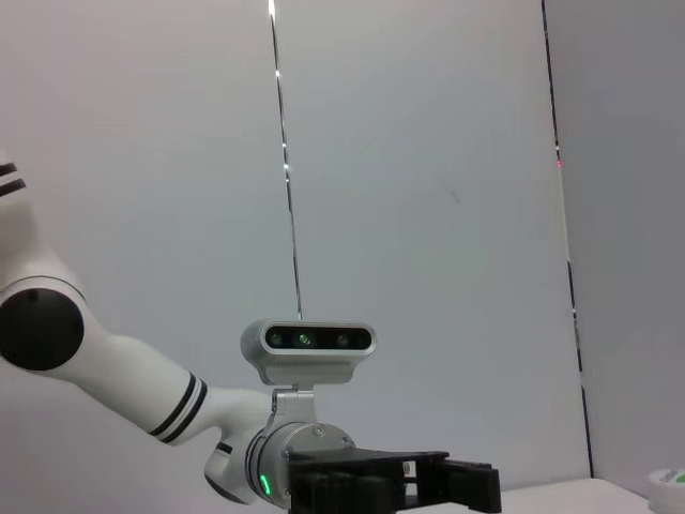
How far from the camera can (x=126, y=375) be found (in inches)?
20.08

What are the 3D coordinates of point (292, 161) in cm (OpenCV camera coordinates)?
(-7.6, -12.9, 85.9)

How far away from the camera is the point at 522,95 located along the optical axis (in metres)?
0.928

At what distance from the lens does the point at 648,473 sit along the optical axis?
819 mm

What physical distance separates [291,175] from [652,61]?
45.1 cm

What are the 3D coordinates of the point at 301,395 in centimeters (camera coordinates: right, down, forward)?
(-3.7, 10.4, 49.3)

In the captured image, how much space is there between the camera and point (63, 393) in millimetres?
796

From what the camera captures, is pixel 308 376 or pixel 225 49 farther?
pixel 225 49

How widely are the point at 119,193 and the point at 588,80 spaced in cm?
62.0

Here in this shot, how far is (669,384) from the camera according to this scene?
769 mm

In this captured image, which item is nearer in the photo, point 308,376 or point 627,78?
point 308,376

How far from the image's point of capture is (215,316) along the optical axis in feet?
2.734

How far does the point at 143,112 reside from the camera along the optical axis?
0.820 metres

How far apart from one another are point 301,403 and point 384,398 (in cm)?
40.4

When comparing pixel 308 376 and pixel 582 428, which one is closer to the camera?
pixel 308 376

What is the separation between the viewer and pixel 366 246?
87.7 centimetres

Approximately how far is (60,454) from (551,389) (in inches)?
25.72

